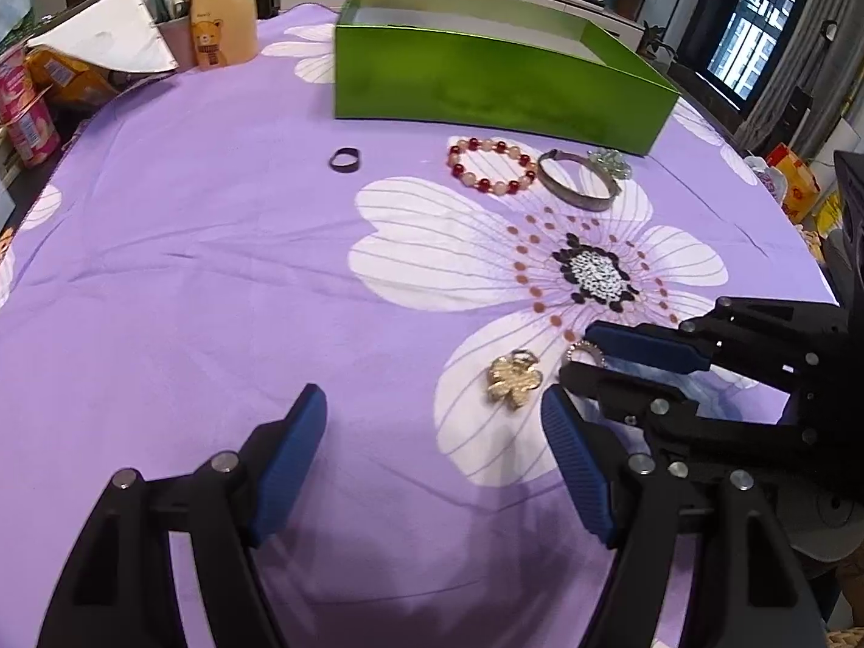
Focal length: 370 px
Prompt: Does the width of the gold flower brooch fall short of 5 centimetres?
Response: Yes

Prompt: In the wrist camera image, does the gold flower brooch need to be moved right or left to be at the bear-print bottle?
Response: Left

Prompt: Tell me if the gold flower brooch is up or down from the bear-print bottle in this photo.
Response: Down

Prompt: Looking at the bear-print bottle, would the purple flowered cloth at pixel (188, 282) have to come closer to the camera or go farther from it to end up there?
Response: Farther

